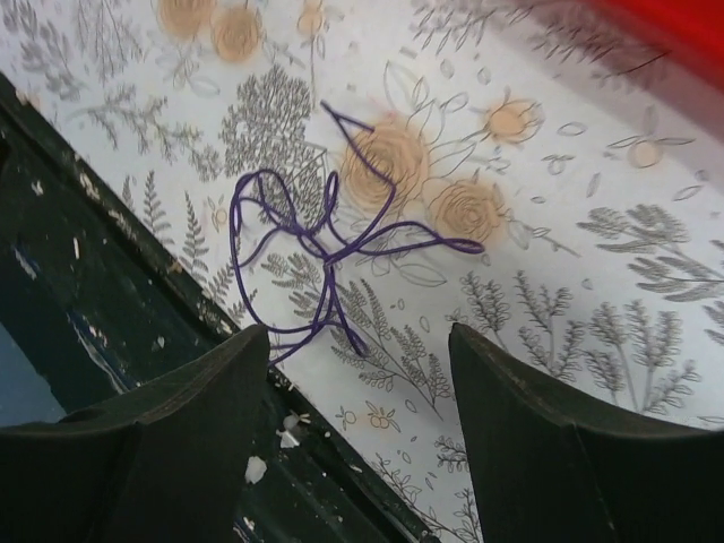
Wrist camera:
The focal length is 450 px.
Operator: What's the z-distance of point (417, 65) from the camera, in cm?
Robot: 18.3 centimeters
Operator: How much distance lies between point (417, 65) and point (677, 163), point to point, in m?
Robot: 0.103 meters
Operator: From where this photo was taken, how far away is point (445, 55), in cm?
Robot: 17.8 centimeters
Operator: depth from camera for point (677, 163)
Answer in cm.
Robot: 14.9 centimeters
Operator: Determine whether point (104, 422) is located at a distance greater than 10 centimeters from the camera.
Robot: No
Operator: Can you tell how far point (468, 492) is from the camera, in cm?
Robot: 18.4 centimeters
